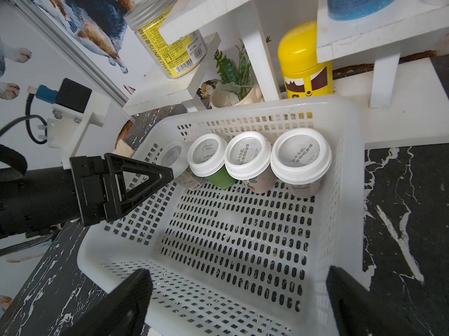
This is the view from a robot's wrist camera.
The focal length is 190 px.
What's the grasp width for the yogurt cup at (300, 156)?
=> 68 mm.
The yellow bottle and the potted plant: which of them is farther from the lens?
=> The potted plant.
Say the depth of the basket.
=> 276 mm.
